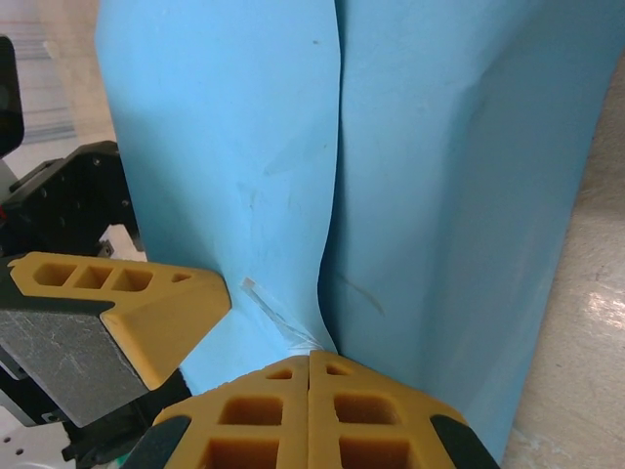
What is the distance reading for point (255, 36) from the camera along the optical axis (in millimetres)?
74

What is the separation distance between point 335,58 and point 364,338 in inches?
2.07

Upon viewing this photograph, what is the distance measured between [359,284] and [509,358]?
6.2 cm

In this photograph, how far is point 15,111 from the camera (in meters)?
0.145

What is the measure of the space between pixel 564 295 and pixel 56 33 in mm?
593

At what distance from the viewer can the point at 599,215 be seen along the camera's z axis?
3.92 inches

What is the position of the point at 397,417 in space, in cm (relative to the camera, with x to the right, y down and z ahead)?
(1.5, 3.2, 6.7)

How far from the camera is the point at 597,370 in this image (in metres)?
0.113

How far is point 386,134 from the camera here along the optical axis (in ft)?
0.193

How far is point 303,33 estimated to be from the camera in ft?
0.211

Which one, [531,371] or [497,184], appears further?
[531,371]

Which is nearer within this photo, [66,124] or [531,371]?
[531,371]

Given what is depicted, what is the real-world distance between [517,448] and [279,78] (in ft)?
0.516

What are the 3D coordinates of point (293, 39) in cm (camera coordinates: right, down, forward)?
(-0.3, -3.3, 6.6)

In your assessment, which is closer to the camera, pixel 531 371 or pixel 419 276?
pixel 419 276

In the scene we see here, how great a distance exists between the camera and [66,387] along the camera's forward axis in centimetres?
12.1

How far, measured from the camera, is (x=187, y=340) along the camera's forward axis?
0.125 metres

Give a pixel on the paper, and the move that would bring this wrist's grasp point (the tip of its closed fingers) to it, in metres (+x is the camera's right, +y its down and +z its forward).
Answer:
[449, 195], offset (0.020, -0.039, -0.036)
